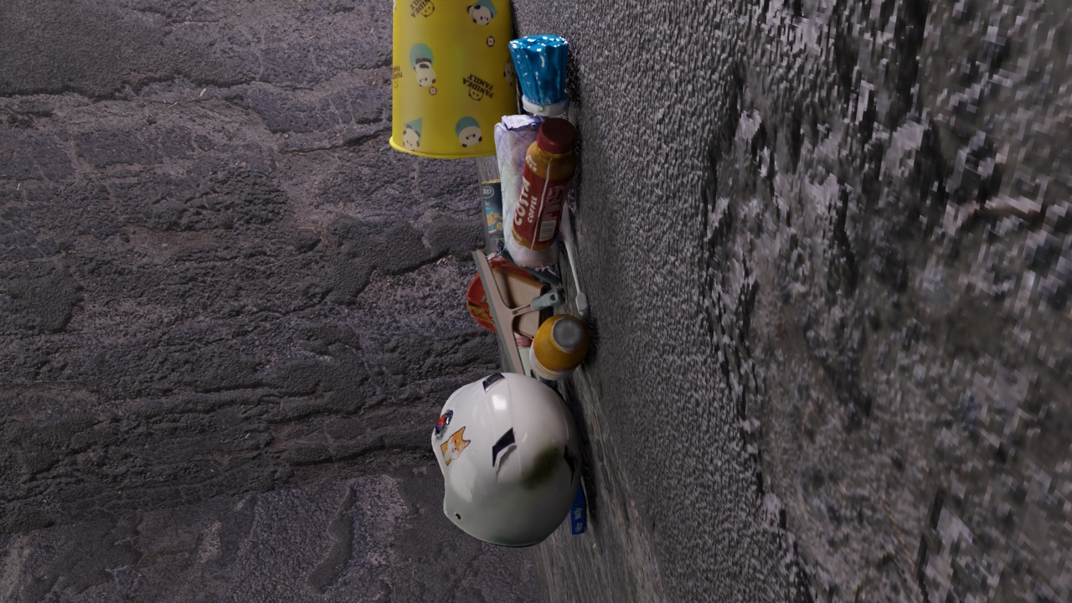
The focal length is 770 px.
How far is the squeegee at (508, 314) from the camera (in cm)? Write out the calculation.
Edge pixels: (535, 280), (504, 371)
Physical span across the line of sight ≈ 15.0 cm
Span in pixels = √((535 - 504)² + (371 - 280)²) = 96 px
Depth = focal length · physical span / span in pixels = 770 · 15.0 / 96 = 120.3 cm
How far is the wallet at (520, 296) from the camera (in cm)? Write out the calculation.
Edge pixels: (493, 269), (533, 336)
Physical span across the line of sight ≈ 13.5 cm
Span in pixels = √((533 - 493)² + (336 - 269)²) = 78 px
Depth = focal length · physical span / span in pixels = 770 · 13.5 / 78 = 133.3 cm
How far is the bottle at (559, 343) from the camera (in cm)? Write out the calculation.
Edge pixels: (559, 314), (559, 380)
Physical span across the line of sight ≈ 8.2 cm
Span in pixels = 380 - 314 = 66 px
Depth = focal length · physical span / span in pixels = 770 · 8.2 / 66 = 95.7 cm
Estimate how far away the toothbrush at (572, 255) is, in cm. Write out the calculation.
Edge pixels: (563, 207), (585, 318)
Physical span across the line of sight ≈ 13.8 cm
Span in pixels = √((585 - 563)² + (318 - 207)²) = 113 px
Depth = focal length · physical span / span in pixels = 770 · 13.8 / 113 = 94.0 cm
